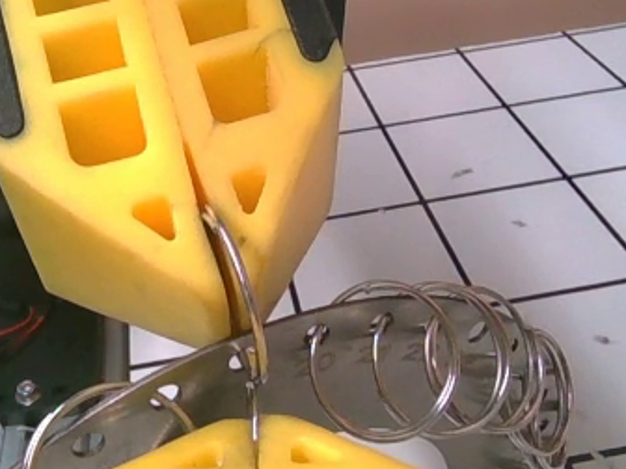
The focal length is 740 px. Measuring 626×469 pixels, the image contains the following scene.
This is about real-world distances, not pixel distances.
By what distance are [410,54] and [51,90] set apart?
2.195 ft

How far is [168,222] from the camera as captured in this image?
0.311 feet

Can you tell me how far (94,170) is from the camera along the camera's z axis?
0.093 meters

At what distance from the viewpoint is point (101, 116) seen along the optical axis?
9.8 cm

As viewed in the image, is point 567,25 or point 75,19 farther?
point 567,25

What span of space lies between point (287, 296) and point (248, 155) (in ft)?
1.132

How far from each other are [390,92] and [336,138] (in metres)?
0.522

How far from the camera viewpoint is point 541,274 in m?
0.444

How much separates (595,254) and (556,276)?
0.033 meters

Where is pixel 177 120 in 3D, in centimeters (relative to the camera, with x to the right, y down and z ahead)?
(-1.8, -1.5, 9.7)

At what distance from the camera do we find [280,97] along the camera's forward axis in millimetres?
103

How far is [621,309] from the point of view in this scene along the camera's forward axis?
0.421 metres

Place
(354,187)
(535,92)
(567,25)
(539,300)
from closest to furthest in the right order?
(539,300), (354,187), (535,92), (567,25)

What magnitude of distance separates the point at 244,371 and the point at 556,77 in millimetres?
575

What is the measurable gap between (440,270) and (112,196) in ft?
1.223

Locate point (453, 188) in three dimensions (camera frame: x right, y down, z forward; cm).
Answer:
(9.4, -3.2, 51.1)

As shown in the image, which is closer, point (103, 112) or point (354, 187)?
point (103, 112)

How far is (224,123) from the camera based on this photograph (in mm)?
98

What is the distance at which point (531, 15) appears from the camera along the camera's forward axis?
0.736m

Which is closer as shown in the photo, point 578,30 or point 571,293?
point 571,293

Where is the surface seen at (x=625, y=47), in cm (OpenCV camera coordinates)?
(26.8, -16.2, 65.2)

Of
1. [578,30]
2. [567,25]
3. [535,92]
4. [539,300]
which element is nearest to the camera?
[539,300]

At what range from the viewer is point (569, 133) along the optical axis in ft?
1.822
